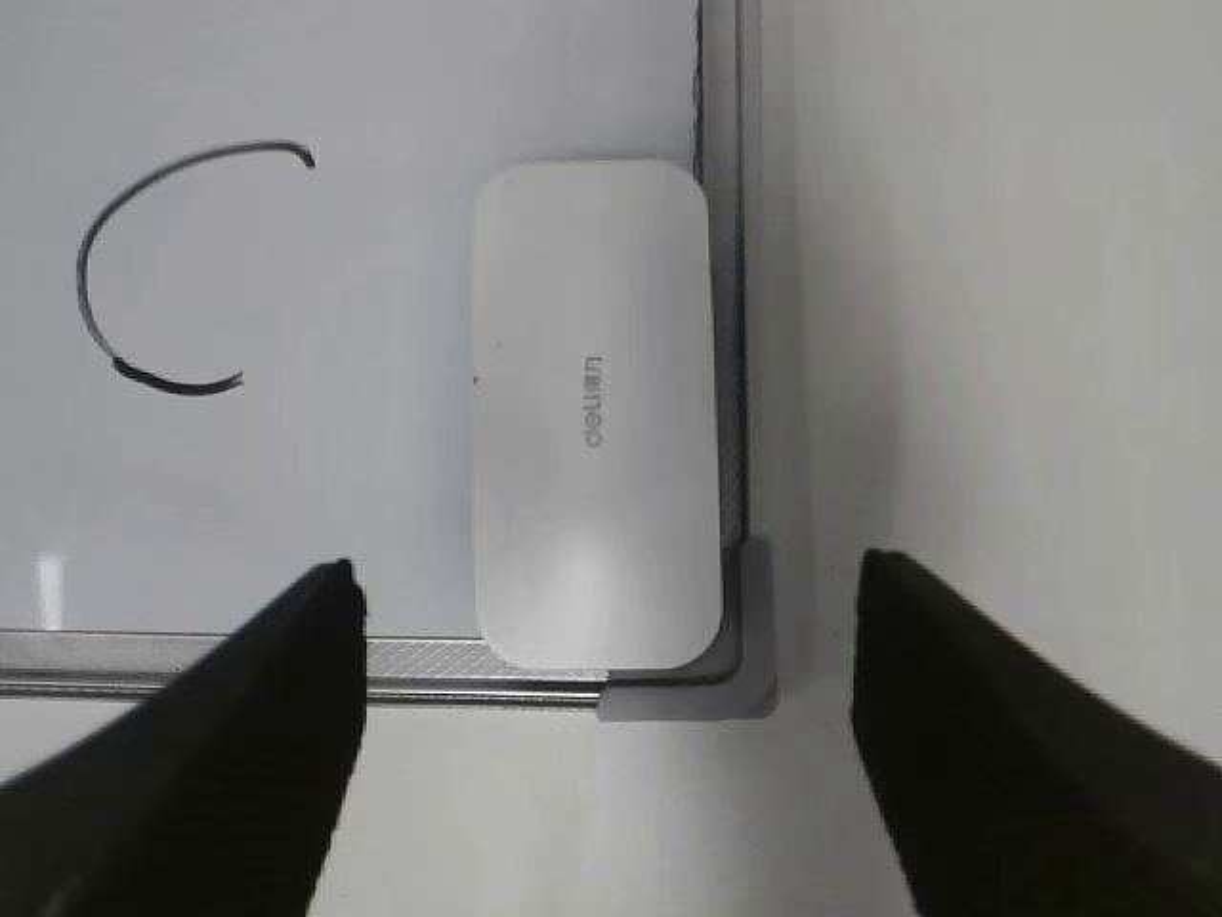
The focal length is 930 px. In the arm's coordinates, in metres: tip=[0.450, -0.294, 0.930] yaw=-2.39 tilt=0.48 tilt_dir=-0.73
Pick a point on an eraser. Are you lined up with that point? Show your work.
Eraser: pixel (598, 411)
Spot straight below the gripper: (619, 547)
Error right in the picture ≈ -0.005 m
Error up in the picture ≈ 0.033 m
Picture right, in the arm's axes = (cos(yaw), sin(yaw)) = (cos(-2.39), sin(-2.39)) = (-0.731, -0.683)
Picture up, in the arm's axes = (-sin(yaw), cos(yaw)) = (0.683, -0.731)
Move = error right * picture right + error up * picture up = -0.005 * (-0.731, -0.683) + 0.033 * (0.683, -0.731) = (0.026, -0.021) m
Target = tip + move = (0.450, -0.294) + (0.026, -0.021) = (0.476, -0.315) m
Length of the move = sqrt(0.026^2 + (-0.021)^2) = 0.033 m
Lined up (within 0.02 m)? 0.033 >= 0.02, so no
